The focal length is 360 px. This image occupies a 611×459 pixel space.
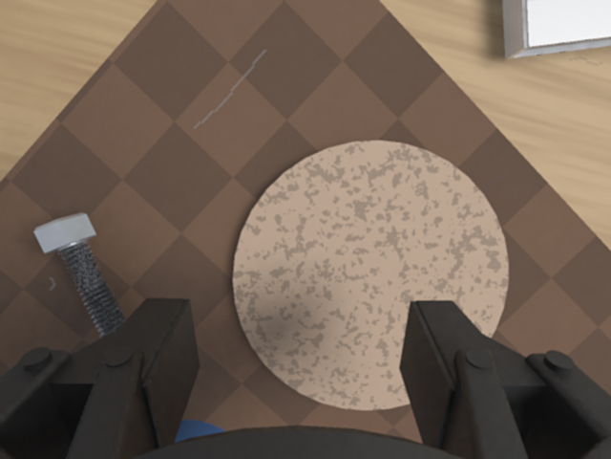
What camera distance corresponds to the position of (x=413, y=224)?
128mm

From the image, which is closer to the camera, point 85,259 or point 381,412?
point 85,259

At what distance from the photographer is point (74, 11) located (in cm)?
12.2

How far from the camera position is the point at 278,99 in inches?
4.96

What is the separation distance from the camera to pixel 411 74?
4.95 inches

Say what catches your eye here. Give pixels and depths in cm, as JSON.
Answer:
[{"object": "coaster", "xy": [363, 267], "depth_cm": 13.0}, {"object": "bolt", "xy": [78, 257], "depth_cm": 12.1}]

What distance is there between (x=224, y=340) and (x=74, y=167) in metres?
0.083

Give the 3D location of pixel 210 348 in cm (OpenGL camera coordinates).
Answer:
(-3.7, -4.6, -13.7)

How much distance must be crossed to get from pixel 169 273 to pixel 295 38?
9.5cm

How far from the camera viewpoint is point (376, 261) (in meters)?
0.130

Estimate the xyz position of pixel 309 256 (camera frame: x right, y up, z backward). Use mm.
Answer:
(2, -10, -129)

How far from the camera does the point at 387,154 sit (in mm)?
125

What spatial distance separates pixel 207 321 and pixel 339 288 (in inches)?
2.04

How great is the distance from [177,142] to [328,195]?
57mm

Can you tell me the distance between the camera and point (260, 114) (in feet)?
0.415

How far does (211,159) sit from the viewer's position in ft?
0.420
